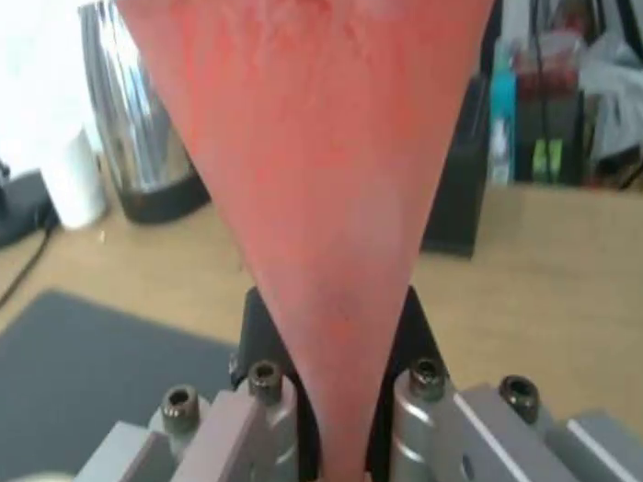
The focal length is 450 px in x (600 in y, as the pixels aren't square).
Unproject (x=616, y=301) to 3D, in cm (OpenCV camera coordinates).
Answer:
(23.7, 3.6, 37.6)

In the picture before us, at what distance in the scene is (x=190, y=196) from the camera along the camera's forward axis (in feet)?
1.853

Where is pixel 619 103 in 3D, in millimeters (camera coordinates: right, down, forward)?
(973, -339, 1526)

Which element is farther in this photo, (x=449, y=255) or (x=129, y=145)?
(x=129, y=145)

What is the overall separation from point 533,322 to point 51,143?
1.847 ft

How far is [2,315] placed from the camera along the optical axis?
19.14 inches

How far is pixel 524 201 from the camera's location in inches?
19.04

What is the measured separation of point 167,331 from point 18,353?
0.164m

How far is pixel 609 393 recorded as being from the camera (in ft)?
1.054

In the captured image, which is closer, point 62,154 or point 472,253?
point 472,253

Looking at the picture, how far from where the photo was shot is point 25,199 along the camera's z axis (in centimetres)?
62.7

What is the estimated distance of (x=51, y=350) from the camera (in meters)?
0.433

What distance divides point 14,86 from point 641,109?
178.4 centimetres

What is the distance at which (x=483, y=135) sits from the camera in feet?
1.310

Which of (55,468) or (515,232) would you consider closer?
(55,468)

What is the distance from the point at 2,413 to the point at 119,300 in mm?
133

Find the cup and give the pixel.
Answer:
[323, 180]

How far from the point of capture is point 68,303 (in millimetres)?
481
